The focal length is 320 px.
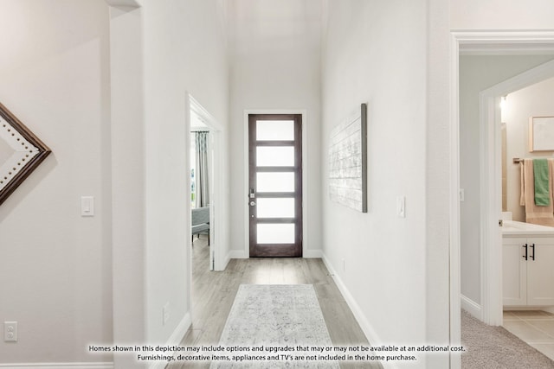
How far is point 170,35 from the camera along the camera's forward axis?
2439mm

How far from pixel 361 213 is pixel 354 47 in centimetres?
159

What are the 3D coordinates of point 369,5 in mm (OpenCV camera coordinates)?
(740, -1439, 2582)

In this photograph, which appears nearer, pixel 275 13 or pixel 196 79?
pixel 196 79

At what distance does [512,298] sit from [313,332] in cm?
194

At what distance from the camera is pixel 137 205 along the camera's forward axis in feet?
6.16

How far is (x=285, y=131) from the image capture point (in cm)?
535

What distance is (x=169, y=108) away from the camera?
7.77 ft

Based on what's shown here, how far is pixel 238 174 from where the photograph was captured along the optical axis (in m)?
5.29

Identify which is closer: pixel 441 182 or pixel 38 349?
pixel 441 182

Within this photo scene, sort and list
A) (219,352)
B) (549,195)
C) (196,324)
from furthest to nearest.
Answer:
(549,195) > (196,324) > (219,352)

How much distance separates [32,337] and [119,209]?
1.07 m

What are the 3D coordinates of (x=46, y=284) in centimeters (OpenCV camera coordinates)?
(-147, 64, 205)

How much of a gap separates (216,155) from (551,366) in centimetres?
410

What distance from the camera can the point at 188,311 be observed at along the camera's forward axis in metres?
2.84

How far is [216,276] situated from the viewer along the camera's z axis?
4344mm

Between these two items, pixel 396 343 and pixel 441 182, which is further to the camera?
pixel 396 343

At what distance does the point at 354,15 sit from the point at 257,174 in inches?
113

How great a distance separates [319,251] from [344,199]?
2250 millimetres

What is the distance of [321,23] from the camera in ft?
16.8

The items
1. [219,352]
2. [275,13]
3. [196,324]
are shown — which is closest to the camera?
[219,352]

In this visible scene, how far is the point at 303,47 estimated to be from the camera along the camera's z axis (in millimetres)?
5277

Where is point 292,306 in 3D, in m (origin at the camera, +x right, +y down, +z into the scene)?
(0.15, 1.22, 3.22)
